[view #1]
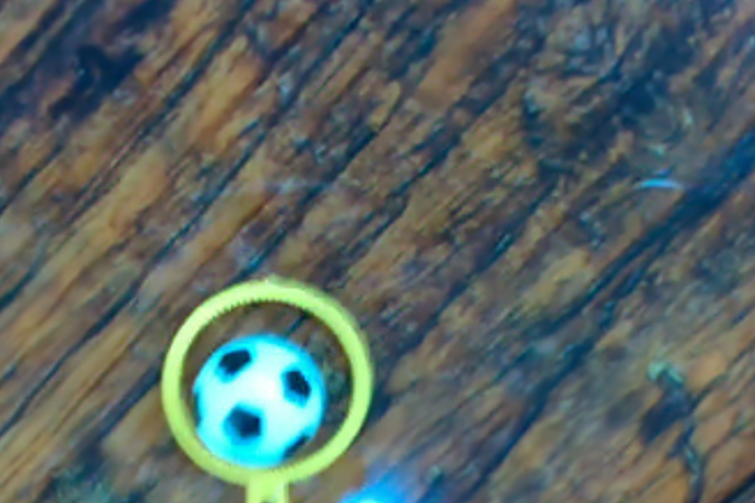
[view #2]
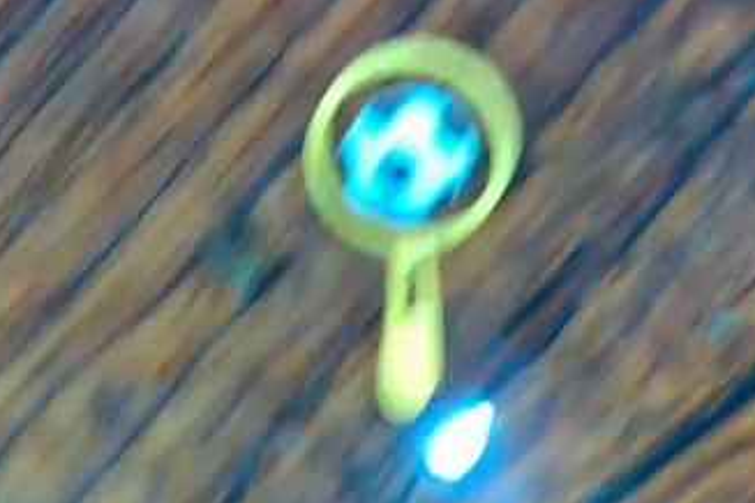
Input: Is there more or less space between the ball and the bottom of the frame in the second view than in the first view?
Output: More.
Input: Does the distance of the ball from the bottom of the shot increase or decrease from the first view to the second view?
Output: Increase.
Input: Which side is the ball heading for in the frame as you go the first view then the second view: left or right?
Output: Right.
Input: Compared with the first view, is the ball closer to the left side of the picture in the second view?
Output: No.
